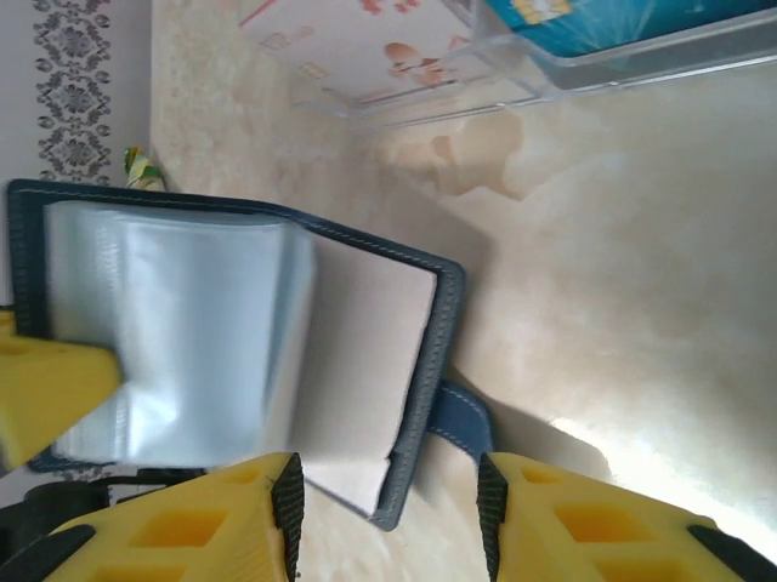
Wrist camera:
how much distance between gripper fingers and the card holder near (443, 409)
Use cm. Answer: 7.8 cm.
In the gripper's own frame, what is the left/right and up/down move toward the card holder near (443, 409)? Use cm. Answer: Right 1.9 cm, down 3.7 cm.
